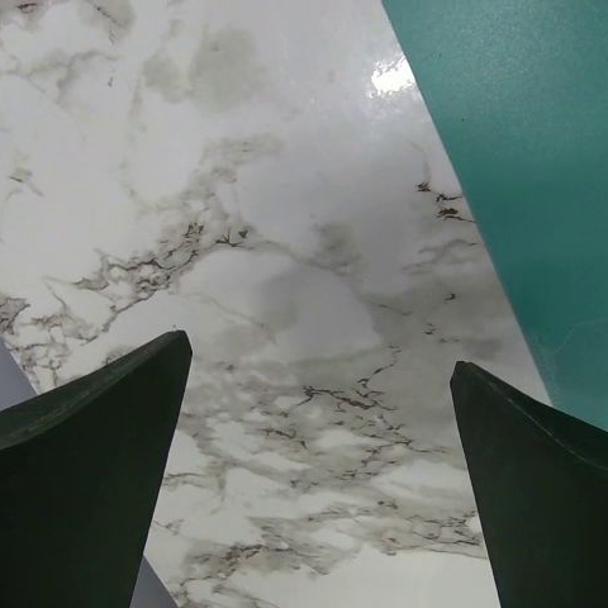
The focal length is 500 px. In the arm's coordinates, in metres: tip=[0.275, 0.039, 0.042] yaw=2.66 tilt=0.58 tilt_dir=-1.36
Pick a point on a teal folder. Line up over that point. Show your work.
Teal folder: at (585, 113)
Going straight down, the gripper lands at: (350, 329)
Offset right in the image ≈ 0.062 m
Offset up in the image ≈ 0.072 m
Image right, in the arm's axes = (cos(yaw), sin(yaw)) = (cos(2.66), sin(2.66)) = (-0.886, 0.463)
Image up, in the arm's axes = (-sin(yaw), cos(yaw)) = (-0.463, -0.886)
Move = offset right × image right + offset up × image up = 0.062 × (-0.886, 0.463) + 0.072 × (-0.463, -0.886) = (-0.088, -0.035) m
Goal = tip + move = (0.275, 0.039) + (-0.088, -0.035) = (0.187, 0.004) m
Distance to move = √((-0.088)² + (-0.035)²) = 0.095 m
Lined up to begin with (within 0.02 m)? 0.095 ≥ 0.02, so no
